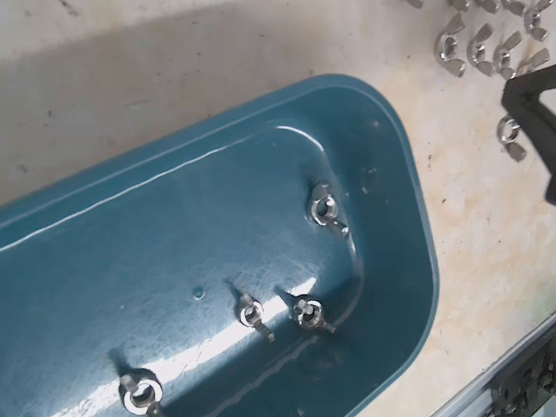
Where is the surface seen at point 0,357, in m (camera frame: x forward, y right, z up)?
(0.211, -0.127, -0.066)

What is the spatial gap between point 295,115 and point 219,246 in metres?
0.084

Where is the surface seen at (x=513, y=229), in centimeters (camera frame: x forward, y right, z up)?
(38.4, 21.8, -1.9)

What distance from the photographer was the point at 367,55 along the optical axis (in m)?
0.289

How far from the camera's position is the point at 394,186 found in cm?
24.6

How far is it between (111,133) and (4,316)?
93 millimetres

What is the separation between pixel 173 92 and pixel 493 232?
29.0 cm

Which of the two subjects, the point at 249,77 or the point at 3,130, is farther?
the point at 249,77

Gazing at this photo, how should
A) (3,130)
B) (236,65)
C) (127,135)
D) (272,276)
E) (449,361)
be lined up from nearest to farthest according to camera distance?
(3,130)
(127,135)
(236,65)
(272,276)
(449,361)

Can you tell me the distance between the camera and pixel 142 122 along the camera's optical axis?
231 millimetres

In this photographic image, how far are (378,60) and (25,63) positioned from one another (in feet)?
0.653

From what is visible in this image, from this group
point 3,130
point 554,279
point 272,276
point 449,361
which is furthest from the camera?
point 554,279

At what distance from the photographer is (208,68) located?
0.797 ft

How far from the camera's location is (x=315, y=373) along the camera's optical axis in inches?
10.43

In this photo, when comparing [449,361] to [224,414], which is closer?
[224,414]

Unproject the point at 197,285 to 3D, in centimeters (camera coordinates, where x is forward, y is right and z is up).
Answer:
(25.0, -4.4, -4.2)

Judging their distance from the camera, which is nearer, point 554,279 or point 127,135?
point 127,135

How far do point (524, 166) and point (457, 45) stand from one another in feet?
0.436

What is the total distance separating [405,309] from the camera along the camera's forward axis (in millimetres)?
265

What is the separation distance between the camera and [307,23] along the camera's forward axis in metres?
0.267

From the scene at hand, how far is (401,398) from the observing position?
0.342m

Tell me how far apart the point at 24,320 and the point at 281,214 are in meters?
0.141

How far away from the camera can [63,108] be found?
0.215 m
